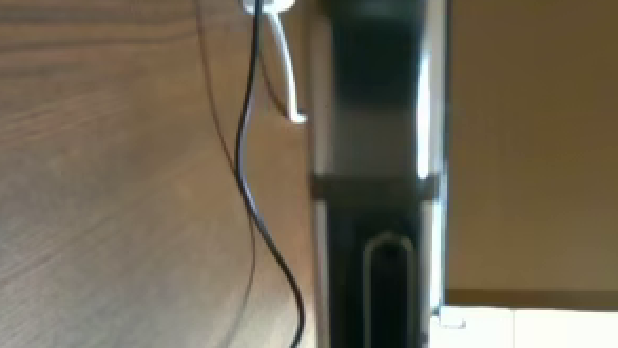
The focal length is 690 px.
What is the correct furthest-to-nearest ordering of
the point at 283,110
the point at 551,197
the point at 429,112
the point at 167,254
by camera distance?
the point at 551,197, the point at 283,110, the point at 167,254, the point at 429,112

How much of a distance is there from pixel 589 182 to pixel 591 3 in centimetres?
22.2

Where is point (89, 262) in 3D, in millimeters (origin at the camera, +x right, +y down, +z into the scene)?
(-90, 37, 299)

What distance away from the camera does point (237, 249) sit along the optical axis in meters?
0.45

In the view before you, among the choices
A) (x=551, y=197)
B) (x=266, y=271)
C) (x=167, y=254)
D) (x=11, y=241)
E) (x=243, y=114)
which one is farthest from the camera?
(x=551, y=197)

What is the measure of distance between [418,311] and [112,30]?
294 mm

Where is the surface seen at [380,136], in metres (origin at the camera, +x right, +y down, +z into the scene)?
(0.006, -0.003, 0.058)

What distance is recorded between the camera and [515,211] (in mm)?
869

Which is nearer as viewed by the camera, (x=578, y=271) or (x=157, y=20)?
(x=157, y=20)

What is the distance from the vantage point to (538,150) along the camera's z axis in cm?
83.3

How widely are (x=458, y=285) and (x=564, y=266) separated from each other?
0.15 metres

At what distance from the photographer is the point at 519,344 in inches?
112.87

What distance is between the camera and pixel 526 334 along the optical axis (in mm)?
2848

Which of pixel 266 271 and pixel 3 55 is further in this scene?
pixel 266 271

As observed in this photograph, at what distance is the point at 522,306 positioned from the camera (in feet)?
3.01

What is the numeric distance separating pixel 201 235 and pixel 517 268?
1.993ft

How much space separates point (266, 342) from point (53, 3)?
288 mm

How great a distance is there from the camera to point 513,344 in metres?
2.89

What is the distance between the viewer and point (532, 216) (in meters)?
0.86

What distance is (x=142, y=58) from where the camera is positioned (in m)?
0.35

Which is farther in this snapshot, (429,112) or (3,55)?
(3,55)

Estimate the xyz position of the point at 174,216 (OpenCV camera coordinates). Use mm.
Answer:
(-69, 23, 374)

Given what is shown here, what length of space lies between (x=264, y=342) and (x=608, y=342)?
274.2 cm
